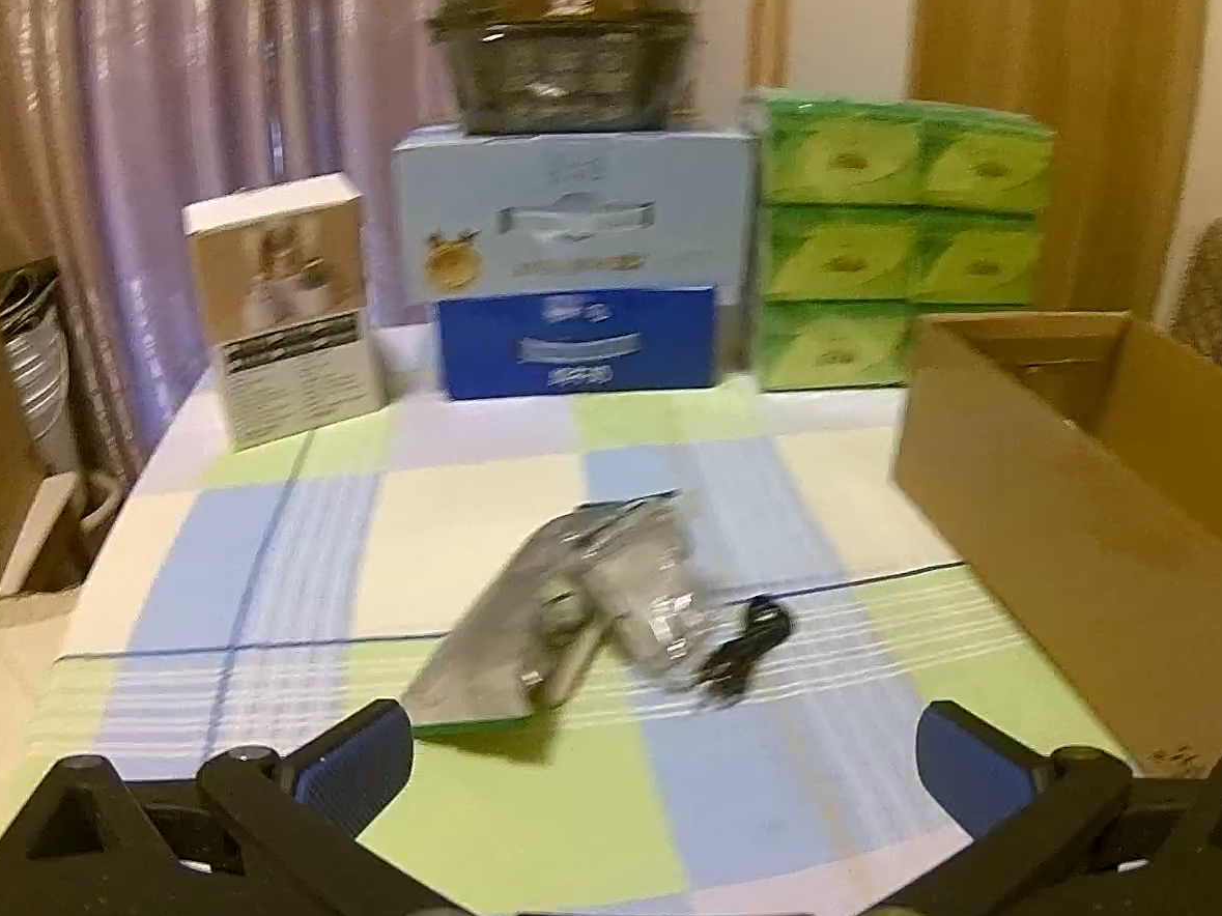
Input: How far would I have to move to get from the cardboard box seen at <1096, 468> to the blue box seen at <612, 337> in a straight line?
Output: 39.5 cm.
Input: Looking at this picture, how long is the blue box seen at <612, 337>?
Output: 22.7 cm.
